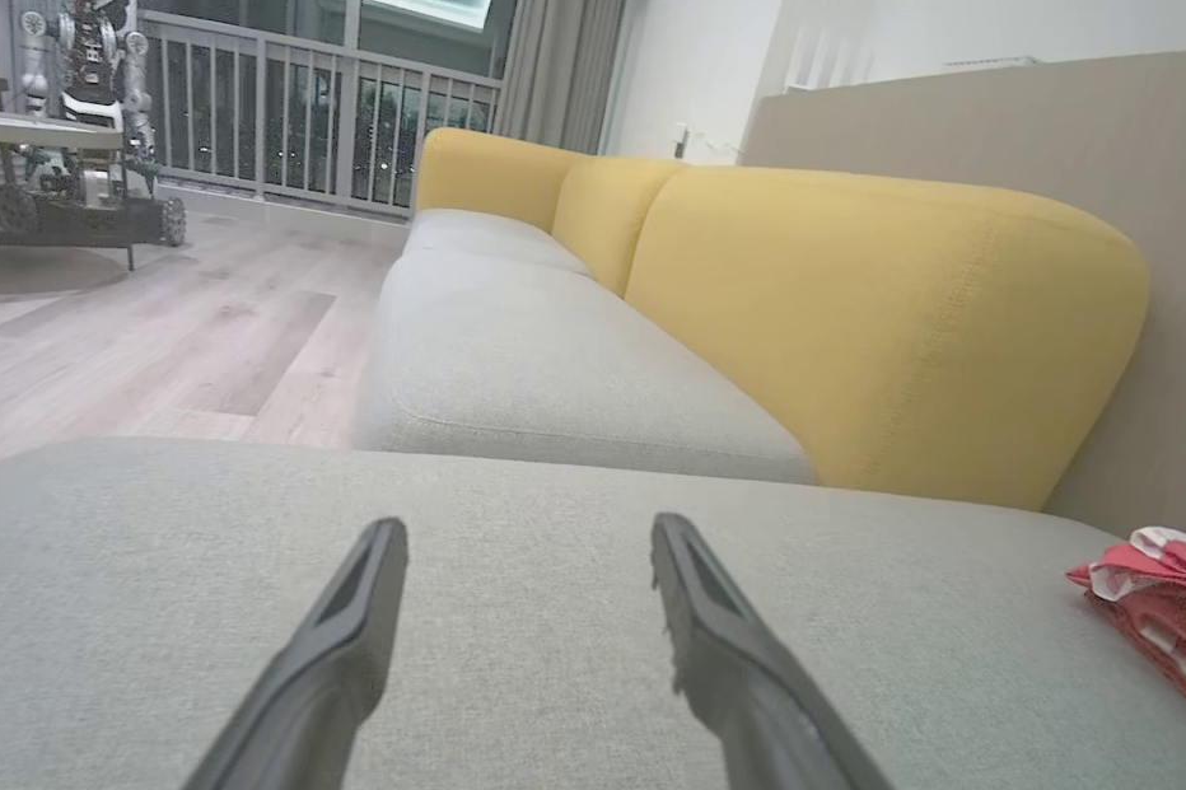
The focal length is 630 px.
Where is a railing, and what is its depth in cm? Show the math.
Pixel: (289, 115)
Edges: (294, 196), (322, 43)
Apparent size = √((322 − 294)² + (196 − 43)²) = 156 px
Actual size ≈ 77.1 cm
Distance from the camera = focal length × actual size ÷ apparent size = 630 × 77.1 ÷ 156 = 311.4 cm
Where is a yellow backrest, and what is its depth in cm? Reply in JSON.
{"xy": [916, 309], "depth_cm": 69.8}
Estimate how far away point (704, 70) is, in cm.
203.5
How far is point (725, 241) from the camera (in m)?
1.15
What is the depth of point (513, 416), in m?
0.69
